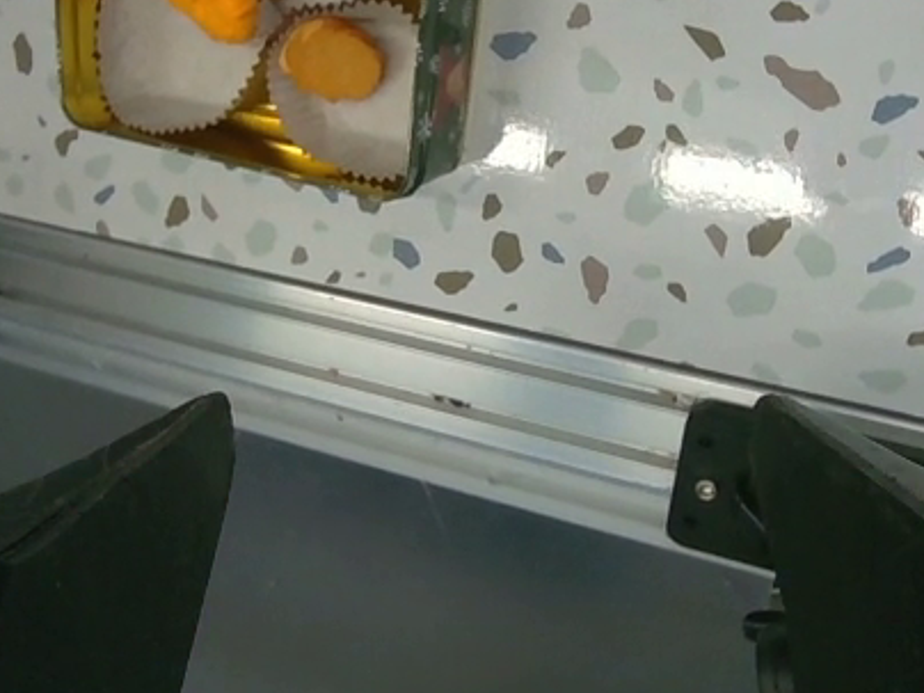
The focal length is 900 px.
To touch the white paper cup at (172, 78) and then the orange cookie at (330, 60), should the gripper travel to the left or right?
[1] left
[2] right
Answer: 2
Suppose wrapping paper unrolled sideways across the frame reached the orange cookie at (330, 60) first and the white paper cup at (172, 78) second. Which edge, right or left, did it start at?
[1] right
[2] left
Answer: 1
